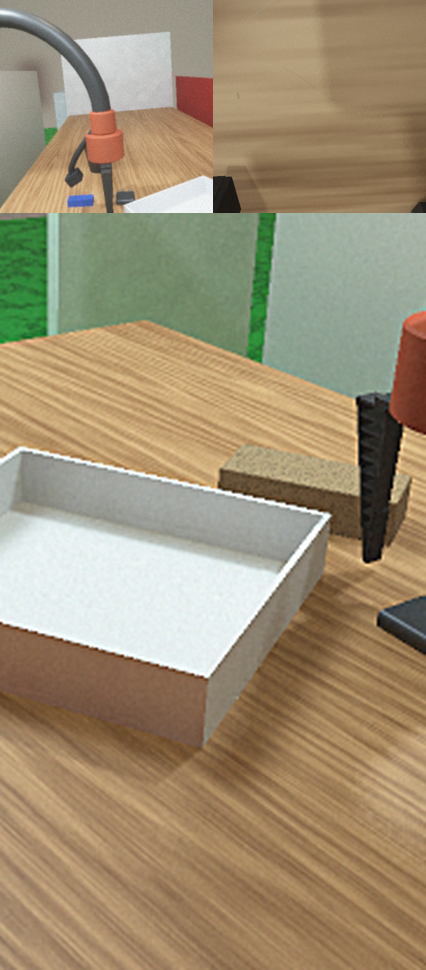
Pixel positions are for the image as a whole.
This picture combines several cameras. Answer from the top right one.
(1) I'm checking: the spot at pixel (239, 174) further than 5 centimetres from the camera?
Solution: Yes
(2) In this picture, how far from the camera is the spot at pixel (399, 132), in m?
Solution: 0.087 metres
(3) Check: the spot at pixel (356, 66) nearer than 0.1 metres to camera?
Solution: Yes
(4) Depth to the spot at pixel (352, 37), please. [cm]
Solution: 7.4 centimetres
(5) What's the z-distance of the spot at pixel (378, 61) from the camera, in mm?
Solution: 77 millimetres
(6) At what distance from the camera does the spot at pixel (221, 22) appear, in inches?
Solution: 3.0 inches
